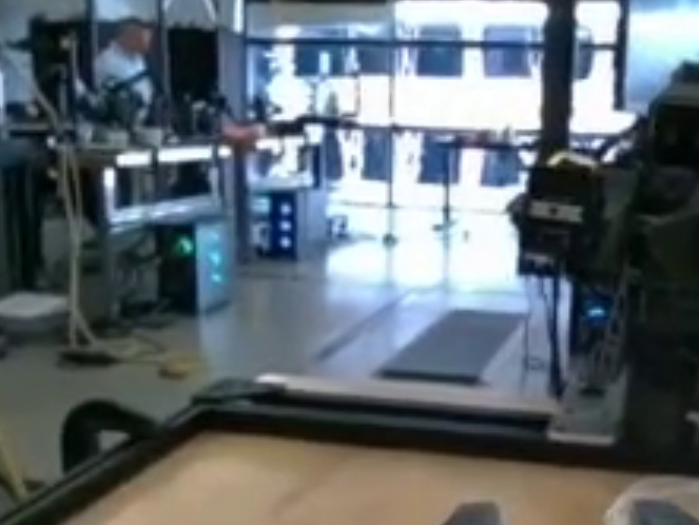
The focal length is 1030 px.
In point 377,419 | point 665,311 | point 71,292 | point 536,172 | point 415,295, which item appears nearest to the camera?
point 536,172

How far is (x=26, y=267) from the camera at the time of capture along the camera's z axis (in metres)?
5.216

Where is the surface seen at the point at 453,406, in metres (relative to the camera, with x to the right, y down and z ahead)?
(0.089, 0.122, 0.855)

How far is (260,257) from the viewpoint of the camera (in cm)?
586.4

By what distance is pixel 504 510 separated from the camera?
673mm

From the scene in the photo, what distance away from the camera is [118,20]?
5344mm

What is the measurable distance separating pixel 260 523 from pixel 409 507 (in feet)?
0.324

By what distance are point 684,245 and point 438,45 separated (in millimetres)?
4856

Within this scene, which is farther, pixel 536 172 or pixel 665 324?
pixel 665 324

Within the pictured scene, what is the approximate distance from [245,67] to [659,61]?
4.436 metres

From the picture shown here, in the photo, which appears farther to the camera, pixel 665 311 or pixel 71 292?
pixel 71 292

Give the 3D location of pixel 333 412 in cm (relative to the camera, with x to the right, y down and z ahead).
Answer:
(-1.1, 12.3, 83.7)

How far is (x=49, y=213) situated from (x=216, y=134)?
920 mm

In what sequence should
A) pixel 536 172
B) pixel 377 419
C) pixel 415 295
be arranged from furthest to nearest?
pixel 415 295 → pixel 377 419 → pixel 536 172

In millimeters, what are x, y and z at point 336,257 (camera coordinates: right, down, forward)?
(-53, -18, 5649)

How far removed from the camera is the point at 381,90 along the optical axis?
17.916ft

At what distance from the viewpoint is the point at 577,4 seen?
153.3 centimetres

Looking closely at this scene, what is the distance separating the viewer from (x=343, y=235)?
5.635m

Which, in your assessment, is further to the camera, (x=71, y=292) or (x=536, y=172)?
(x=71, y=292)

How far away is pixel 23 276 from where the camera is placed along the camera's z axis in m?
5.218

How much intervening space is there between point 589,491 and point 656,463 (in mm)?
69

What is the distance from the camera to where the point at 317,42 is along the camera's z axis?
5.494 meters

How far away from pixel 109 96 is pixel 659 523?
5.303 meters
